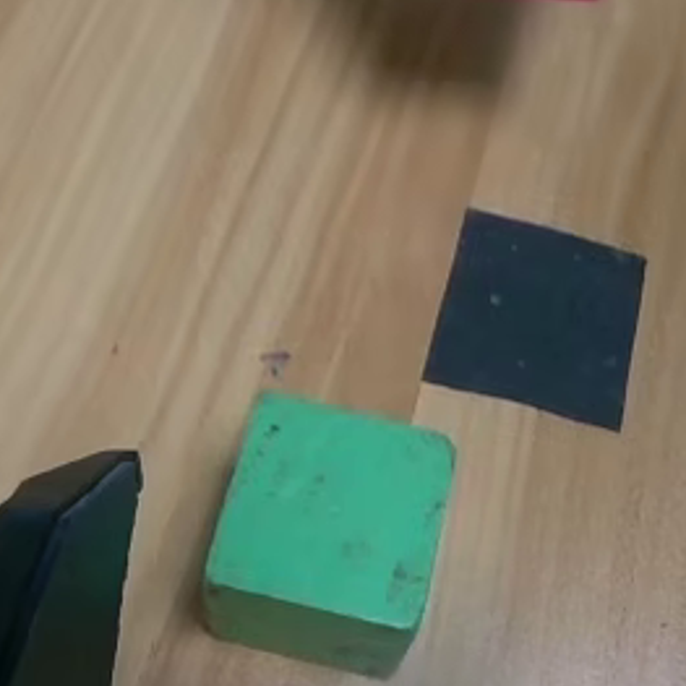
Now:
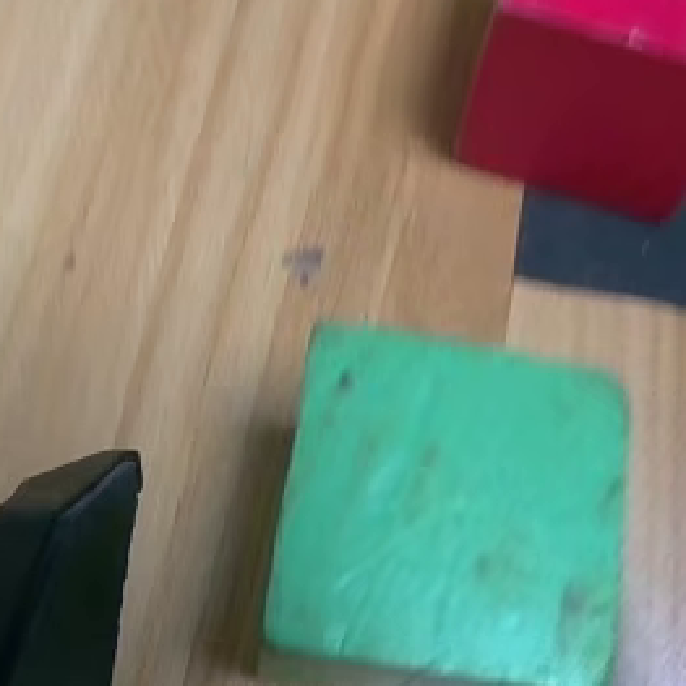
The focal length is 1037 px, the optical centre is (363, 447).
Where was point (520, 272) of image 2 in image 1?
[426, 378]
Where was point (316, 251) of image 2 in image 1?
[285, 353]
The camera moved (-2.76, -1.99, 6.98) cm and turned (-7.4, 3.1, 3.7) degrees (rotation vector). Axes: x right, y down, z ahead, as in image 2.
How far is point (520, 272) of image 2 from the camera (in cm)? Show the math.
Same point in image 1: (426, 378)
Lens distortion: small
Corrected for the turn = (426, 378) rotated by (7.4, -3.1, -3.7) degrees = (361, 240)
Disparity in x = 361 − 520 = -159 px
Pixels from centre = 361 − 363 = -2 px
Depth = (focal length × move right − pixels from centre × move ahead) / disparity = (1037 × (-2.76) − (-2) × 6.98) / (-159) = (-2862.12 − (-13.96)) / (-159) = -2848.16 / (-159) = 17.9 cm
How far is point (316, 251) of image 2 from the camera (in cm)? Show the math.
Same point in image 1: (285, 353)
Lens distortion: small
Corrected for the turn = (285, 353) rotated by (7.4, -3.1, -3.7) degrees = (216, 222)
Disparity in x = 216 − 316 = -100 px
Pixels from centre = 216 − 363 = -147 px
Depth = (focal length × move right − pixels from centre × move ahead) / disparity = (1037 × (-2.76) − (-147) × 6.98) / (-100) = (-2862.12 − (-1026.06)) / (-100) = -1836.06 / (-100) = 18.4 cm
